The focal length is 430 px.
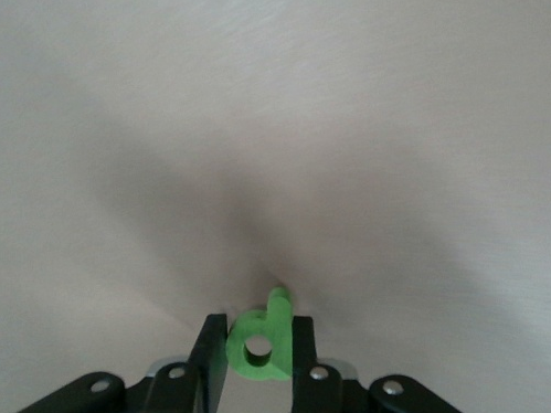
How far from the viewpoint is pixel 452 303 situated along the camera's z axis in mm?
166

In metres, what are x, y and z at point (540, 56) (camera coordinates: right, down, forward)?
(0.093, -0.053, 0.146)

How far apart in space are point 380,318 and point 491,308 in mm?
43

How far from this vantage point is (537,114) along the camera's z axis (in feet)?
0.492

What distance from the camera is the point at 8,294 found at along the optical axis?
17.5 centimetres

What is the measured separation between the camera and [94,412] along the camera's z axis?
0.343 feet

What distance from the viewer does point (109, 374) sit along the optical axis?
0.382 ft

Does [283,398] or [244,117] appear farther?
[283,398]

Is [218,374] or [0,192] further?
[0,192]

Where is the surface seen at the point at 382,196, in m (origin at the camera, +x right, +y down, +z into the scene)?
(0.040, -0.004, 0.159)

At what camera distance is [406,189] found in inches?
6.21

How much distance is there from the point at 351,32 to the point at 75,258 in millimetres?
136

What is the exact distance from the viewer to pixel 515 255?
0.527ft

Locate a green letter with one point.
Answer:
[262,341]

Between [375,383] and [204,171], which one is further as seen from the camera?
[204,171]

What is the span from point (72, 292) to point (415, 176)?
142 mm

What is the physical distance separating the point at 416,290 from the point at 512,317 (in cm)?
4.0

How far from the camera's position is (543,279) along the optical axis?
0.531ft
